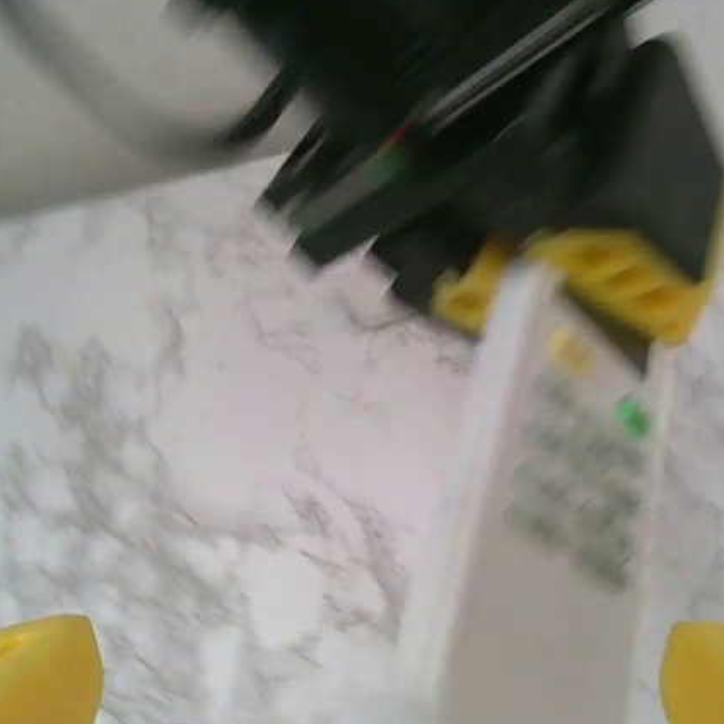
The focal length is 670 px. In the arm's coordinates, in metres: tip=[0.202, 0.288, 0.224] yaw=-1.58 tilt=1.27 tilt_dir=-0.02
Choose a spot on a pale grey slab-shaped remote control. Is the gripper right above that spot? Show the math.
Pale grey slab-shaped remote control: pixel (548, 560)
Going straight down, the gripper lands at: (378, 699)
Offset right in the picture ≈ 0.031 m
Offset up in the picture ≈ 0.026 m
Picture right, in the arm's axes = (cos(yaw), sin(yaw)) = (cos(-1.58), sin(-1.58)) = (-0.009, -1.000)
Picture up, in the arm's axes = (-sin(yaw), cos(yaw)) = (1.000, -0.009)
Move = offset right × picture right + offset up × picture up = 0.031 × (-0.009, -1.000) + 0.026 × (1.000, -0.009) = (0.026, -0.031) m
Goal = tip + move = (0.202, 0.288) + (0.026, -0.031) = (0.228, 0.257) m
Length of the move = √(0.026² + (-0.031)²) = 0.040 m
Lined up (within 0.02 m)? 0.040 ≥ 0.02, so no
